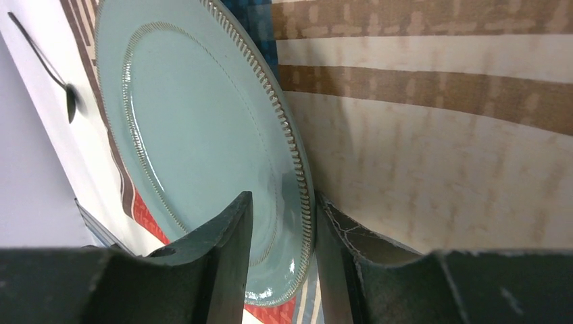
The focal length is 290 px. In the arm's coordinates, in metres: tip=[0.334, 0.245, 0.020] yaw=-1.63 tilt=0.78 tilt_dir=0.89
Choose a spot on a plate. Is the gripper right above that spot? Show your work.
Plate: at (207, 138)
Where the gripper would land: (281, 195)
Offset right in the image ≈ -0.063 m
Offset up in the image ≈ 0.014 m
Image right, in the arm's axes = (cos(yaw), sin(yaw)) = (cos(-1.63), sin(-1.63)) = (-0.059, -0.998)
Image up, in the arm's axes = (-sin(yaw), cos(yaw)) = (0.998, -0.059)
Move = offset right * image right + offset up * image up = -0.063 * (-0.059, -0.998) + 0.014 * (0.998, -0.059) = (0.018, 0.062) m
New position = tip + move = (0.334, 0.245) + (0.018, 0.062) = (0.352, 0.307) m
Length of the move = sqrt(0.018^2 + 0.062^2) = 0.065 m
Lined up (within 0.02 m)? 0.065 >= 0.02, so no
